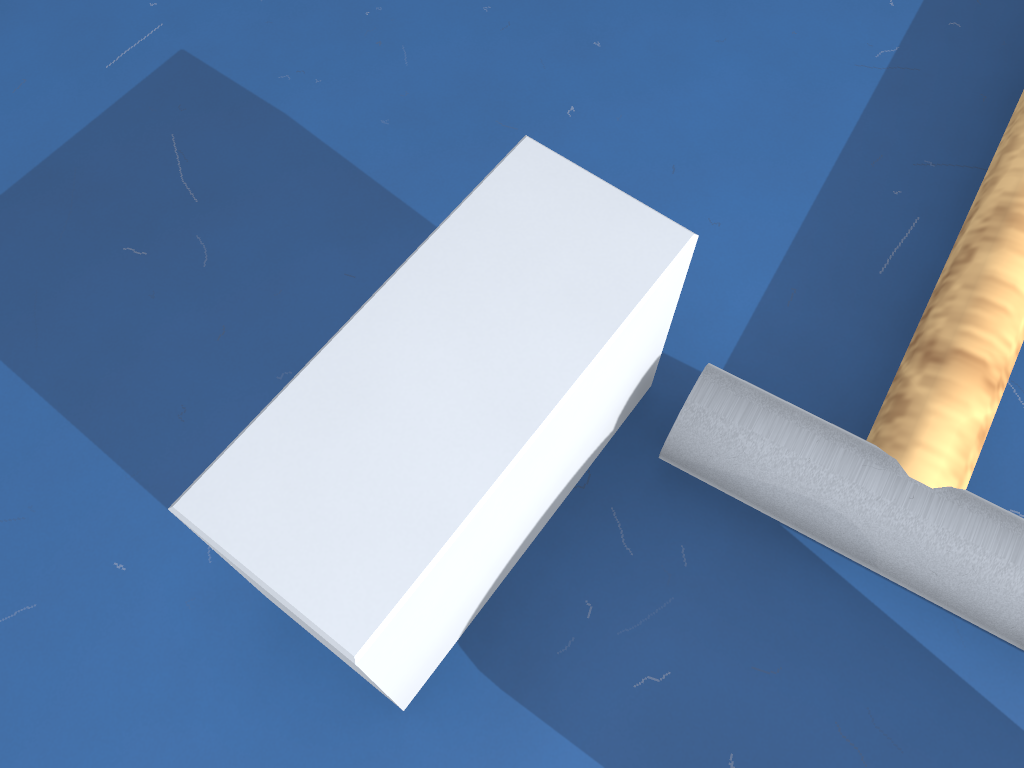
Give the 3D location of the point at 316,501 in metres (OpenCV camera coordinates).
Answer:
(-0.034, 0.020, 0.155)

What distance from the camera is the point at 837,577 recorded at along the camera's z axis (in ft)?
0.72

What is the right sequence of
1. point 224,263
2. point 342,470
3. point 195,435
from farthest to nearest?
point 224,263
point 195,435
point 342,470

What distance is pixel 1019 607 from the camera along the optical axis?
7.68 inches

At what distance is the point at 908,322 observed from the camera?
0.25 m

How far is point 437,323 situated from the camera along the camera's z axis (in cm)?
17.0

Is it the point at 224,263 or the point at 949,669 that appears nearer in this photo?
the point at 949,669

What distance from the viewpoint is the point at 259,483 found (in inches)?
6.15

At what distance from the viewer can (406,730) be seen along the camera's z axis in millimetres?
205

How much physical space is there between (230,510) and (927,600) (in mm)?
165

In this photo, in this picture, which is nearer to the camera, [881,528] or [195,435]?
[881,528]

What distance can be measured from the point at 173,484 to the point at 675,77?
0.20 meters

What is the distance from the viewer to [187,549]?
8.80 inches

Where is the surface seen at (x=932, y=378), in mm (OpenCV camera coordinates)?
(102, -1, 217)

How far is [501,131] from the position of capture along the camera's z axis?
11.09 inches

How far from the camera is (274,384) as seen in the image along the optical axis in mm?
243

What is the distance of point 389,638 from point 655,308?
0.08m

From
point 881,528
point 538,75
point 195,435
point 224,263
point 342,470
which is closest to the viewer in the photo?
point 342,470

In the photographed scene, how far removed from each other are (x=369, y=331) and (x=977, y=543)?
5.49 inches

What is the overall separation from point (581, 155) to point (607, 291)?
11.7cm

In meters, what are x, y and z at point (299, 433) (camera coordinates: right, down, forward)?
(-0.038, 0.009, 0.160)

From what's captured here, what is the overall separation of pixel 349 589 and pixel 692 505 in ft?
0.35

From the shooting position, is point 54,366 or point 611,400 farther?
point 54,366
